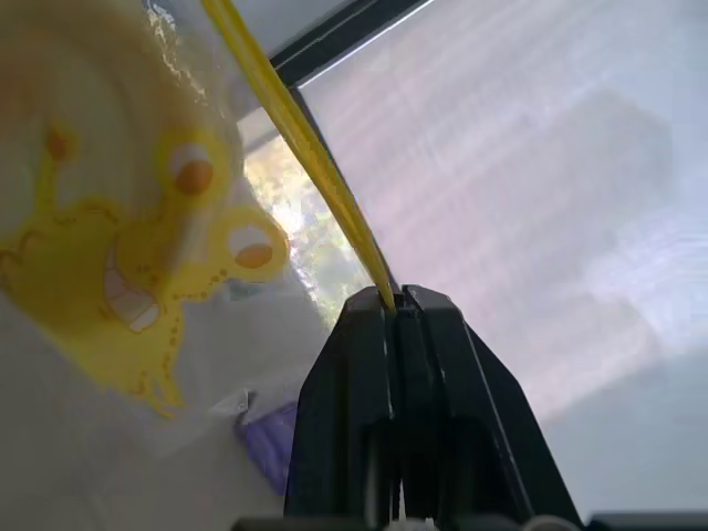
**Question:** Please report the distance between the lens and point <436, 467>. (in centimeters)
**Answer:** I'd say 6.4 cm.

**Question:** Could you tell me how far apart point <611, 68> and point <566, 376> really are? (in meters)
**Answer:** Roughly 0.510 m in a straight line.

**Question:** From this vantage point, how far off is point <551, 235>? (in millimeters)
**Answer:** Around 712 mm.

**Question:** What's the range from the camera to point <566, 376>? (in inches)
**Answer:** About 27.7 in.

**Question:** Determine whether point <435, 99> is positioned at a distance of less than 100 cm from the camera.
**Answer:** yes

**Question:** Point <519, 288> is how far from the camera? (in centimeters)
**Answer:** Around 72.5 cm.

